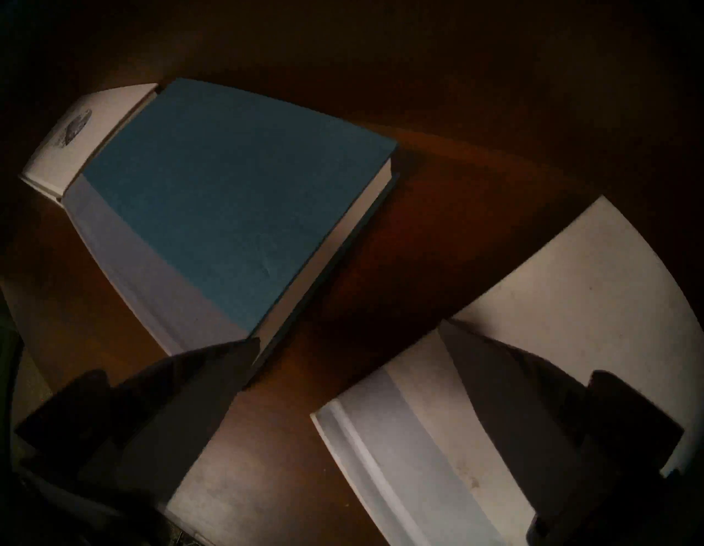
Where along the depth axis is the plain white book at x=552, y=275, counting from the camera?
Depth: 11.5 cm.
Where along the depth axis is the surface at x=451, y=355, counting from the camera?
Depth: 10.5 cm.
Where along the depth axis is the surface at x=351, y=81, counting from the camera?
Depth: 17.4 cm.
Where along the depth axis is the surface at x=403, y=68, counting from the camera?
Depth: 15.2 cm.
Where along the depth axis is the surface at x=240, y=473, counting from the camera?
Depth: 11.8 cm.
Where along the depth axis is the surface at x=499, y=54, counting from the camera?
Depth: 12.0 cm.
